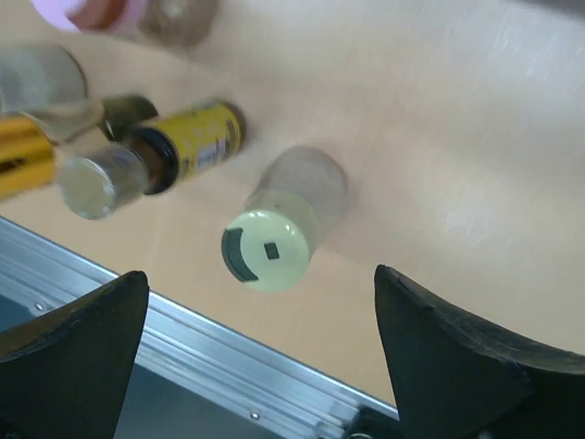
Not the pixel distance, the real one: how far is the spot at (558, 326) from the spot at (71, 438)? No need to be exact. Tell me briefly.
Measured in 3D, the distance from the spot at (558, 326) to the spot at (71, 438) is 32 centimetres.
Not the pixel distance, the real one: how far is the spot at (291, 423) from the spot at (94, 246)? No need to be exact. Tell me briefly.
Measured in 3D, the distance from the spot at (291, 423) to the spot at (94, 246) is 25 centimetres.
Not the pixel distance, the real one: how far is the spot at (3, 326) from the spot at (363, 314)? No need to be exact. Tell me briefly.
Measured in 3D, the distance from the spot at (3, 326) to the spot at (363, 314) is 39 centimetres.
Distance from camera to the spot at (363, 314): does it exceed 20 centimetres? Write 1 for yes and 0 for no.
1
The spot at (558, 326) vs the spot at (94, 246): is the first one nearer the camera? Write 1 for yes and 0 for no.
1
